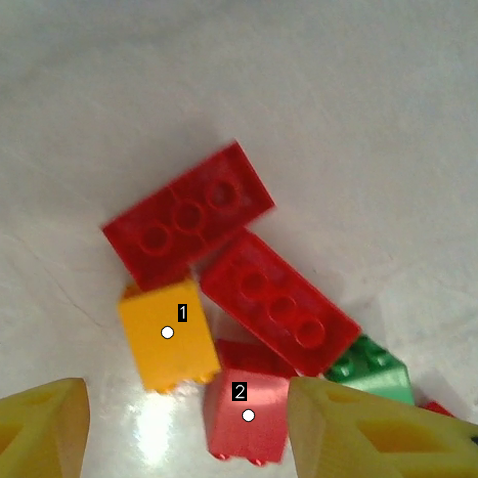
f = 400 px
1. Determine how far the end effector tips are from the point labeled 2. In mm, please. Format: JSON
{"result_mm": 83}
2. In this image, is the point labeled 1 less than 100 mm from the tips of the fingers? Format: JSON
{"result": true}
